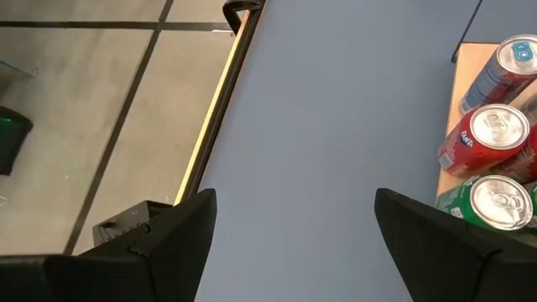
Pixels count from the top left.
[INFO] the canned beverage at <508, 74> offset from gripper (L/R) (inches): right 10.2
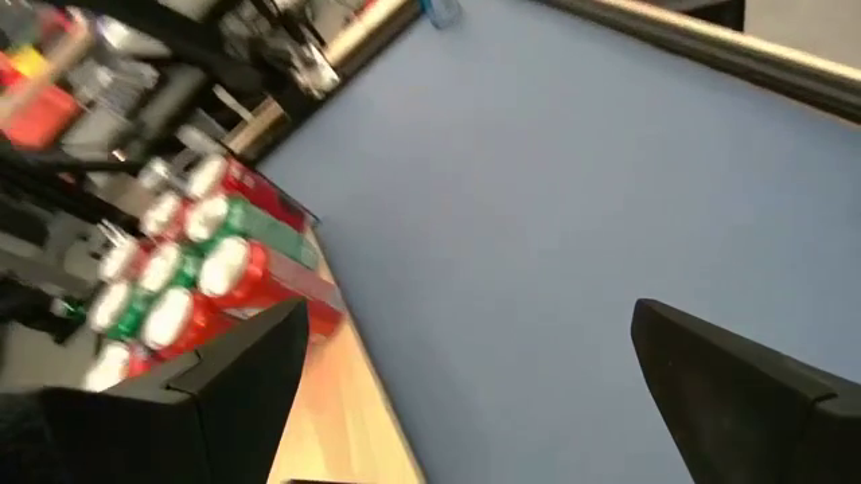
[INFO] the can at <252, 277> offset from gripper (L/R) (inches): left 6.2
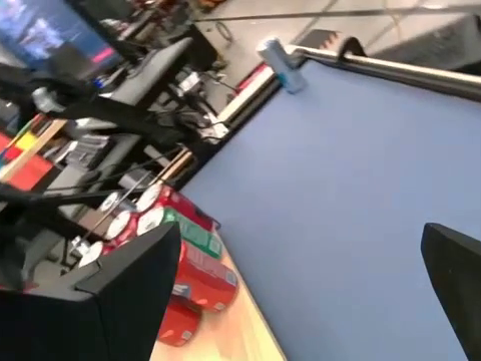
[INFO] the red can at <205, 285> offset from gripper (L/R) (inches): left 4.1
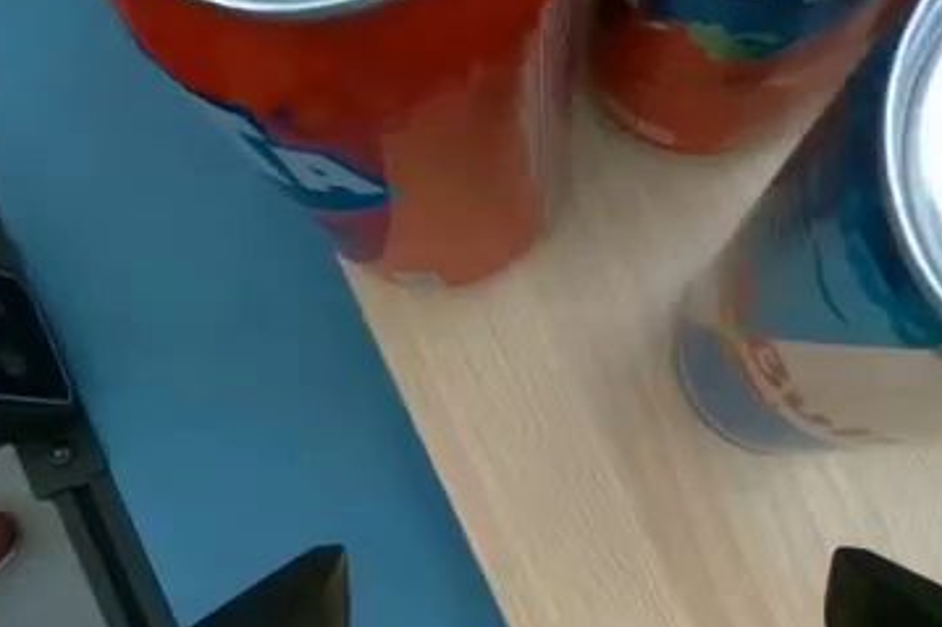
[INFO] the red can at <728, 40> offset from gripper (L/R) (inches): right 1.0
